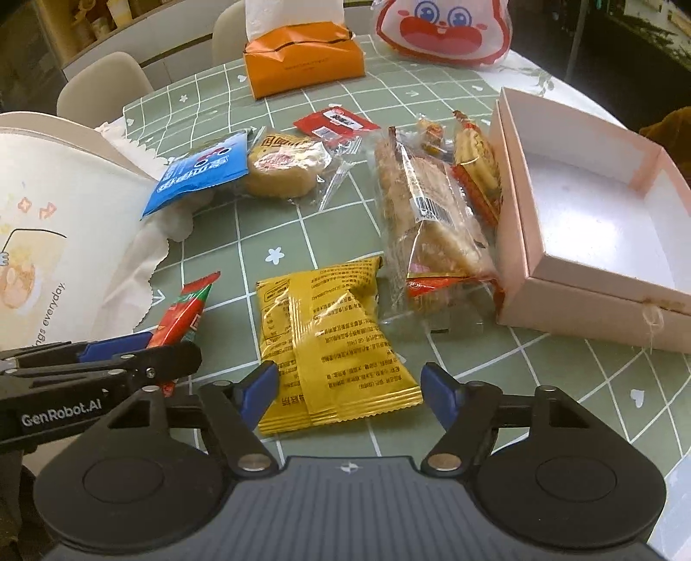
nearest to cam (the surface at (446,351)|the surface at (537,106)) ... the surface at (446,351)
distance camera to the green tablecloth seen at (328,242) ... 0.233 m
the surface at (235,217) range from camera ... 0.255 m
